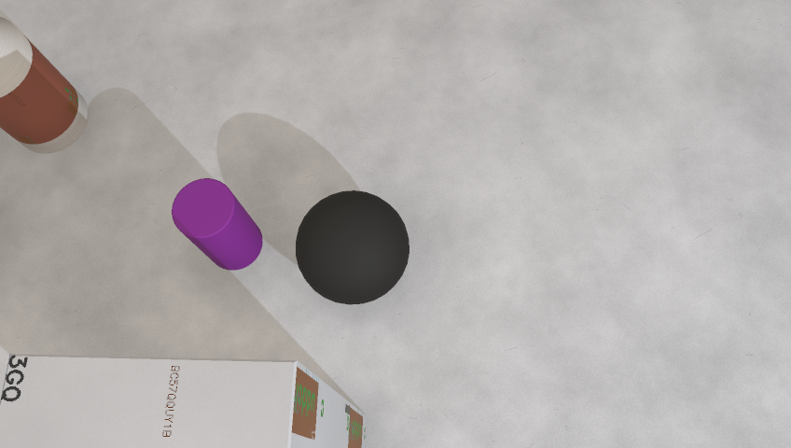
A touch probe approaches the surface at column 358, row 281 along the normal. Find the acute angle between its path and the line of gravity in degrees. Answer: 54
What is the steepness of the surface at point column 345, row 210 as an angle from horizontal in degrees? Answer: 22
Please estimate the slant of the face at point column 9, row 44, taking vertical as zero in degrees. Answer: 28
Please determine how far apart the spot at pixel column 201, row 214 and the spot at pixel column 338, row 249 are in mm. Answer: 80
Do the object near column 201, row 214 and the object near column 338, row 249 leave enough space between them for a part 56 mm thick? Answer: no
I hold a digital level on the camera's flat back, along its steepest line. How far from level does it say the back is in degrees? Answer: 20
